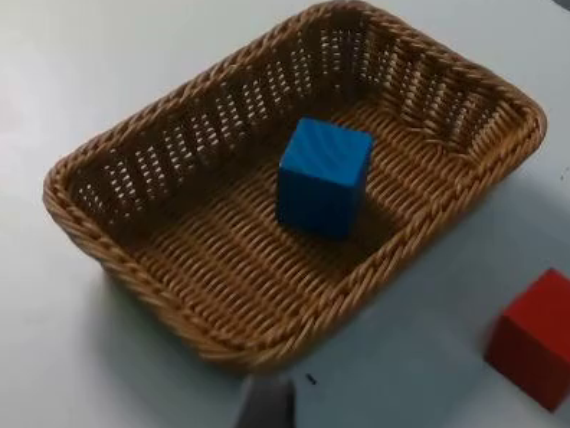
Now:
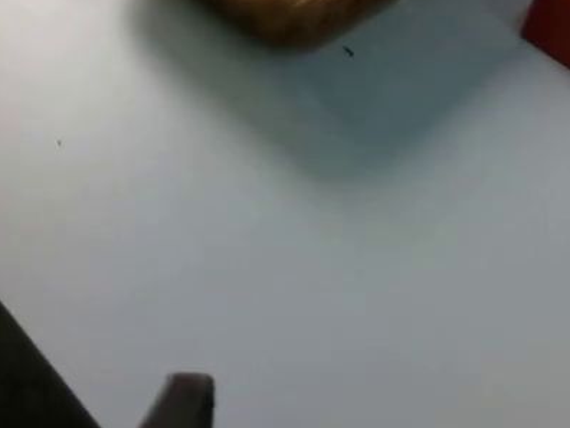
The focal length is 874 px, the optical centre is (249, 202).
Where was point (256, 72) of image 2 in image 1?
[216, 405]
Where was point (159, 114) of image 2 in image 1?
out of view
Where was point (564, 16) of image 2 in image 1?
[526, 354]
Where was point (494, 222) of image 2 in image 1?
out of view
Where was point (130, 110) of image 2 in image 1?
out of view
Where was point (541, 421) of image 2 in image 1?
out of view
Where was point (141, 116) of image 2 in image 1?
out of view
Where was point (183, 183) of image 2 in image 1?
out of view
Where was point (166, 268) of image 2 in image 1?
out of view
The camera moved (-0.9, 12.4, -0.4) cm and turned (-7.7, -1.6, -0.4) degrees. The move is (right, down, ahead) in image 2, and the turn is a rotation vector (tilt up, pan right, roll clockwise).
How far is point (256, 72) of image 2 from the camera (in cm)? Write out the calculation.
In image 1: (216, 405)
Lens distortion: small
Without the rotation = (216, 405) rotated by (7.7, 1.6, 0.4) degrees = (240, 284)
Disparity in y = 284 - 72 = 212 px
Pixels from centre = 284 - 202 = 82 px
Depth = (focal length * move down - pixels from centre * move ahead) / disparity = (874 * 12.4 - 82 * (-0.4)) / 212 = (10837.6 - (-32.8)) / 212 = 10870.4 / 212 = 51.3 cm
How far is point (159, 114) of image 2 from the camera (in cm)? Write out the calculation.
In image 1: out of view, so can't triangulate
Estimated depth: about 49.4 cm
